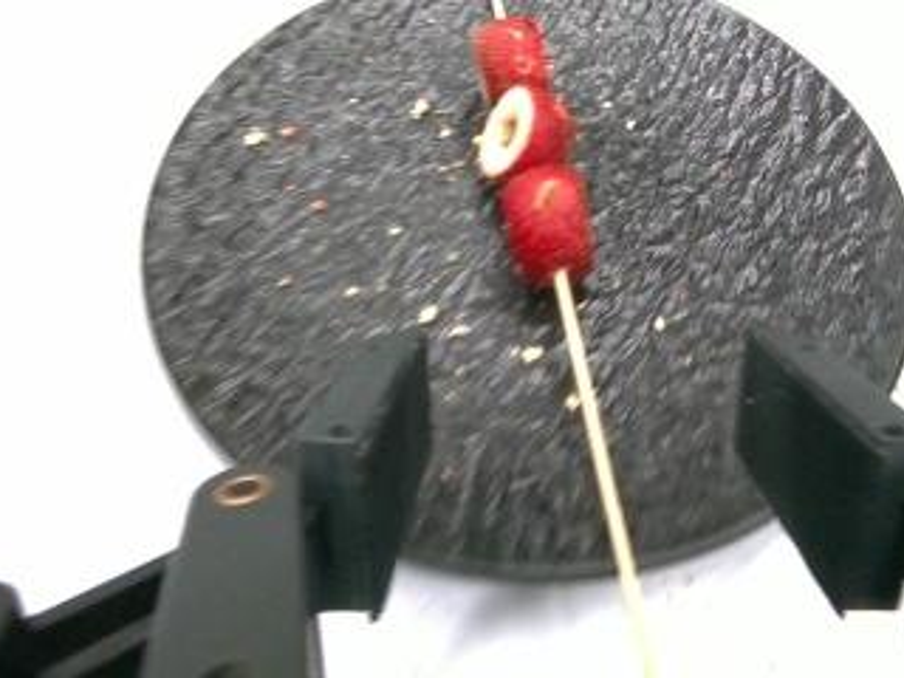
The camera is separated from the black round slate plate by 178mm.
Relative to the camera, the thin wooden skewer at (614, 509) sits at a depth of 129mm.
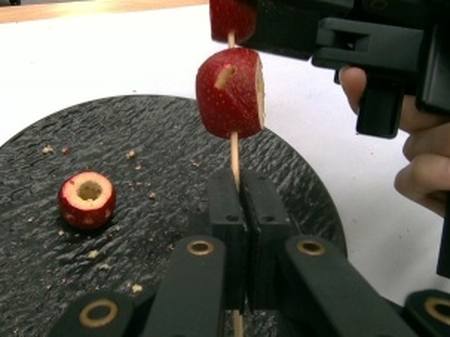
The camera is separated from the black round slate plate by 151mm.
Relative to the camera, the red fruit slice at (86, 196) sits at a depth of 176mm.
